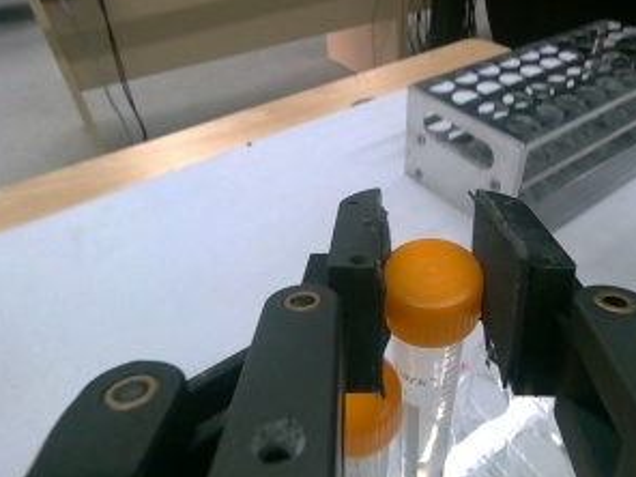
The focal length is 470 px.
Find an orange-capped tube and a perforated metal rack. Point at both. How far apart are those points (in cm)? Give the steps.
Orange-capped tube: at (432, 273), depth ≈ 9.1 cm
Perforated metal rack: at (542, 123), depth ≈ 28.4 cm
Offset in the image plane ≈ 11.4 cm
Depth offset = 28.4 - 9.1 = 19.3 cm
Total distance = √(offset in the image plane² + depth offset²) = √(11.4² + 19.3²) = 22.4 cm
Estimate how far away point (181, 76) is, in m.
2.280
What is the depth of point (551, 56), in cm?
36.2
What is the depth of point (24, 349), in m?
0.249
